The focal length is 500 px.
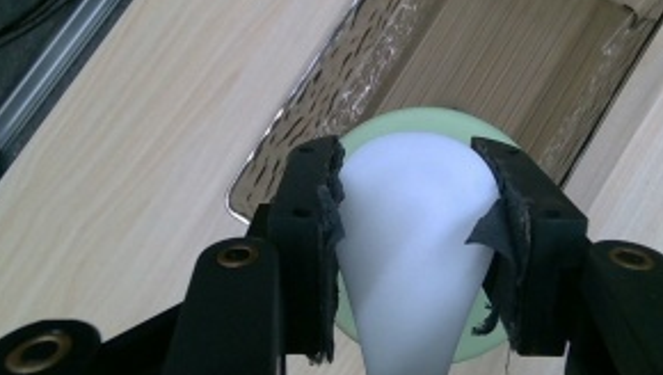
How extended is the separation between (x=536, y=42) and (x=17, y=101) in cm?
121.7

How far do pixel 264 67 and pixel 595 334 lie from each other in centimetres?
33.7

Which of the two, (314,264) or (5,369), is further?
(314,264)

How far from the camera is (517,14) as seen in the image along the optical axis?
0.34 metres

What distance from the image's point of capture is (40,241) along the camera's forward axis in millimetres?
397

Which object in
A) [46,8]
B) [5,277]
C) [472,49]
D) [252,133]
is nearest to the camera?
[472,49]

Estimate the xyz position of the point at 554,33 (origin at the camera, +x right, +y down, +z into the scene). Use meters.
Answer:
(0.157, -0.109, 0.333)

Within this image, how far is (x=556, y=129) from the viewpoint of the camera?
0.33 m

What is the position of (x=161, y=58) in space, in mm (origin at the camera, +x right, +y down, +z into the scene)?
(-134, -103, 395)

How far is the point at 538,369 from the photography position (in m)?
0.31

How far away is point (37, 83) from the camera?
1.17 meters

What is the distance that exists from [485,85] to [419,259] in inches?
11.05

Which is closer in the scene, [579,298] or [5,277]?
[579,298]

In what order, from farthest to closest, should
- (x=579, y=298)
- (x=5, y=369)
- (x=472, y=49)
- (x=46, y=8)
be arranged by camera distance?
(x=46, y=8)
(x=472, y=49)
(x=579, y=298)
(x=5, y=369)

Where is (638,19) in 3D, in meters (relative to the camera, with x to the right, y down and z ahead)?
(0.209, -0.114, 0.316)

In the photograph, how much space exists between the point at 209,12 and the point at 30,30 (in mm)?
1038

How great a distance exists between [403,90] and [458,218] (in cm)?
27.3

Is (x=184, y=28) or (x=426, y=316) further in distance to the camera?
(x=184, y=28)

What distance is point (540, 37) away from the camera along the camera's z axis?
335mm

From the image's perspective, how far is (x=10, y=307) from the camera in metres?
0.40

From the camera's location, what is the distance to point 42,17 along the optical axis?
1190 mm

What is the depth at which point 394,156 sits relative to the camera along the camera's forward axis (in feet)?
0.34

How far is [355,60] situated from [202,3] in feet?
0.47
